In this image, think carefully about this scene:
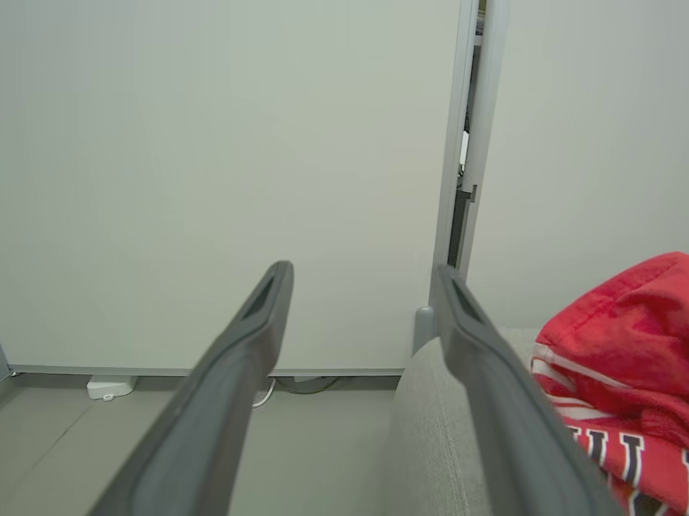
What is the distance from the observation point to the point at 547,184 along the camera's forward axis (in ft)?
2.084

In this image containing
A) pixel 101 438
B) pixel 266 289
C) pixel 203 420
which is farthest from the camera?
pixel 101 438

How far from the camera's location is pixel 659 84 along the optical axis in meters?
0.559

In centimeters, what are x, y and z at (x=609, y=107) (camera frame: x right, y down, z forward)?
(46.7, -26.6, 57.9)

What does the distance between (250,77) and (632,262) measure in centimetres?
82.4

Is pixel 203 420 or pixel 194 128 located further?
pixel 194 128

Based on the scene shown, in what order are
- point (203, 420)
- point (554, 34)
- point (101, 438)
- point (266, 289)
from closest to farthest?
point (203, 420)
point (266, 289)
point (554, 34)
point (101, 438)

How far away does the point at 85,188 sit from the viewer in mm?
657

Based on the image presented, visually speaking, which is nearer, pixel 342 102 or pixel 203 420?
pixel 203 420

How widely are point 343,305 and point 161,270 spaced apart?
368 mm

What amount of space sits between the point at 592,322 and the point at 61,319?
0.939 m

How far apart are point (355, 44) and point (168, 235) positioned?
48.3 centimetres

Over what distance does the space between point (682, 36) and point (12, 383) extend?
1.573 meters

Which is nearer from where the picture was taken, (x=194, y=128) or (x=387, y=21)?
(x=387, y=21)

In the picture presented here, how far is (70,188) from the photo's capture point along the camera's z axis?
2.154ft

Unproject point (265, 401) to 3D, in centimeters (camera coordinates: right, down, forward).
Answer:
(-18.0, 32.5, 80.3)

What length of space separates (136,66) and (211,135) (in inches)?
6.09

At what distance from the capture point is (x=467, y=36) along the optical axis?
553 millimetres

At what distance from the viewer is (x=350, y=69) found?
57.6 centimetres

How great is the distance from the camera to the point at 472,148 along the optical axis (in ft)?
2.040

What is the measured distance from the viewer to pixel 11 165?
0.642 meters

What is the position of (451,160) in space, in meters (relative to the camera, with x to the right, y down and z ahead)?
(0.194, -0.177, 0.629)

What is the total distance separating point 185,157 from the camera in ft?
2.079
